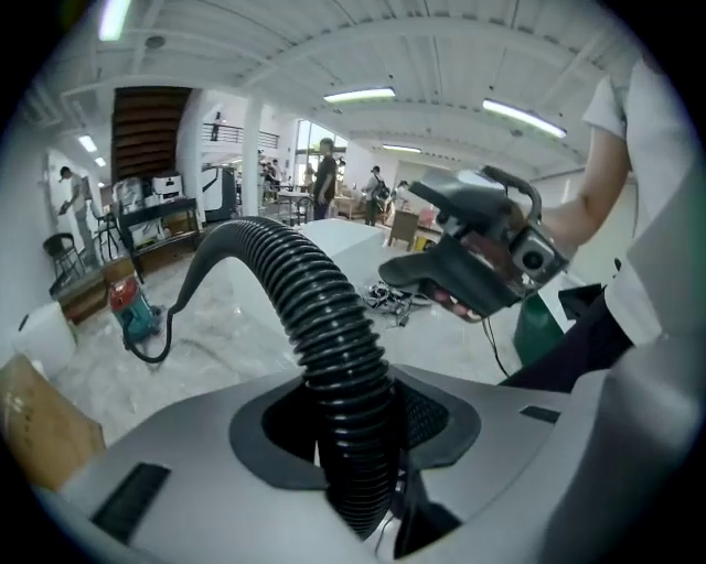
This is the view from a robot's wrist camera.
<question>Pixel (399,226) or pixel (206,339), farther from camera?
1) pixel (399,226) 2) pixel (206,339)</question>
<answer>1) pixel (399,226)</answer>
